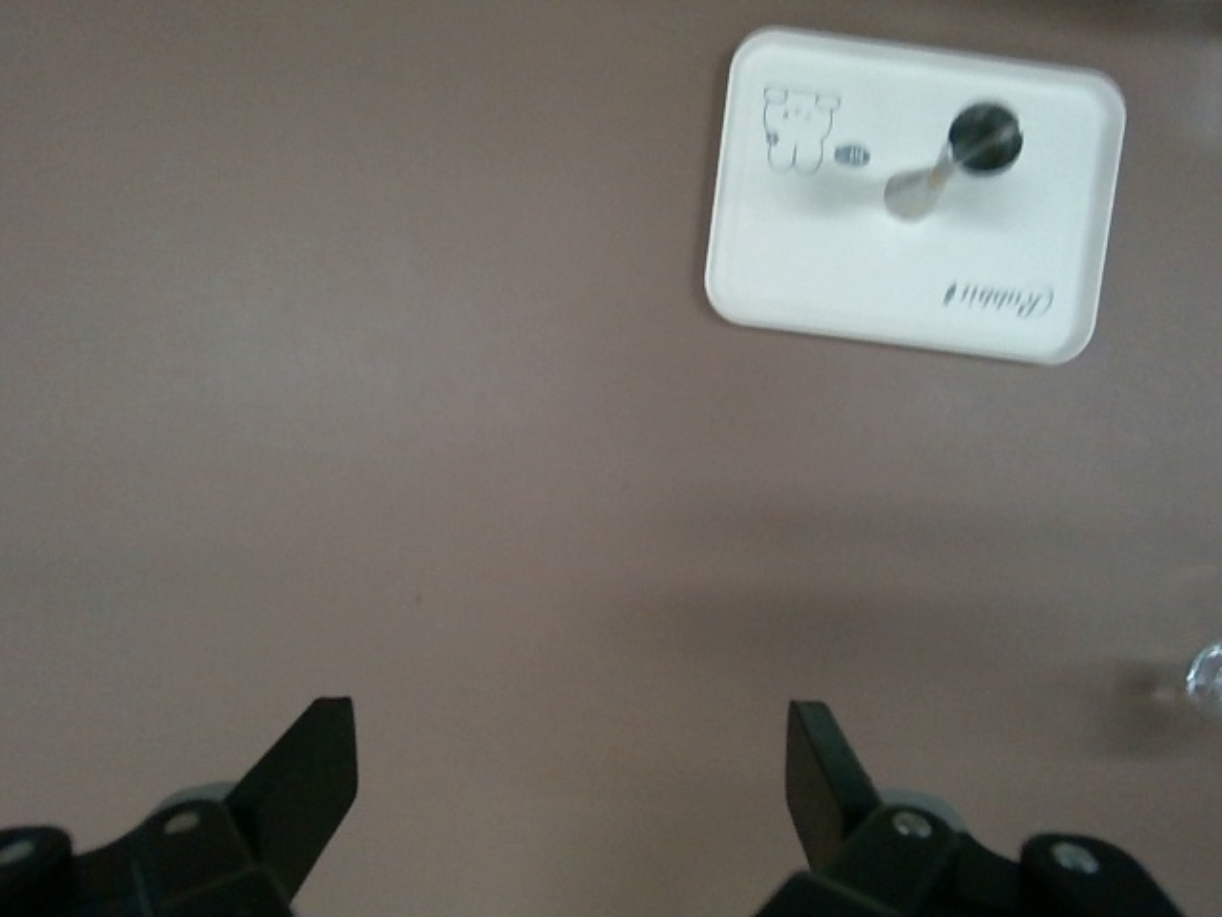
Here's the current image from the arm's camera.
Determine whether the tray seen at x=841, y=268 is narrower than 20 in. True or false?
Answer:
true
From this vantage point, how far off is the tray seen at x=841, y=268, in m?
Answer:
0.574 m
